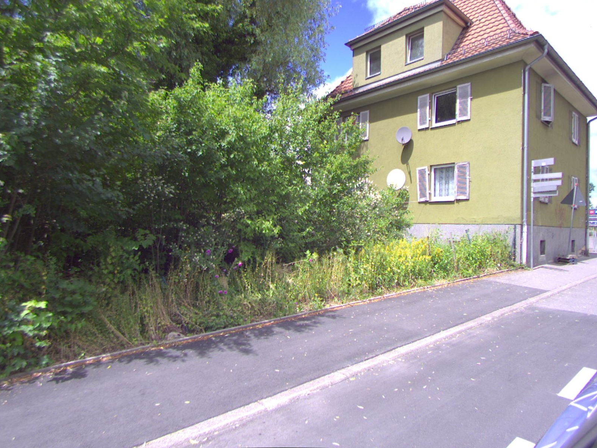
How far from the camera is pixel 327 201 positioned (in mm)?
9687

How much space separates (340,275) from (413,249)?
102 inches

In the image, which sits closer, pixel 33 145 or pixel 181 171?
pixel 33 145

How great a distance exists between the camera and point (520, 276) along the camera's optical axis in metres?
10.3

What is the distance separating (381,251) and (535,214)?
718 cm

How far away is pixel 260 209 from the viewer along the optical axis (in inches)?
306

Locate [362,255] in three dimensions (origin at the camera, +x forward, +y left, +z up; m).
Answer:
(7.90, -1.33, -0.64)

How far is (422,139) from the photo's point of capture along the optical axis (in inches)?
579

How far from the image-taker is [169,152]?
17.8ft

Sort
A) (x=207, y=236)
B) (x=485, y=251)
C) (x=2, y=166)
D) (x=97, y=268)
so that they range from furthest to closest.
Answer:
1. (x=485, y=251)
2. (x=207, y=236)
3. (x=97, y=268)
4. (x=2, y=166)

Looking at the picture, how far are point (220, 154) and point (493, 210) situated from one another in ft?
33.7

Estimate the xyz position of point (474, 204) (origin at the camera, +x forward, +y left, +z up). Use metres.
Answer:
(13.22, -6.16, 0.68)

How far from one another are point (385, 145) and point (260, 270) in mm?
11130

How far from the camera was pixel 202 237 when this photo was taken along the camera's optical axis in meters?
6.09

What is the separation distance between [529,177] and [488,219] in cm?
173

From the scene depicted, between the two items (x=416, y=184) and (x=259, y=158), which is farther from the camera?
(x=416, y=184)

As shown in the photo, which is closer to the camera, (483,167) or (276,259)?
(276,259)

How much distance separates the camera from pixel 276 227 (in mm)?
6029

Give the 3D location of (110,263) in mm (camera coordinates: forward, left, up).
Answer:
(4934, 2554, -520)

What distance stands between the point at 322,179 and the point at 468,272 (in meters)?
4.53

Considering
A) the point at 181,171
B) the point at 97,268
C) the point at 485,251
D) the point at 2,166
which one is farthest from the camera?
the point at 485,251

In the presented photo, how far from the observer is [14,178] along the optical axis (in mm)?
4056

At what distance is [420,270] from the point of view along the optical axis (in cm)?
861
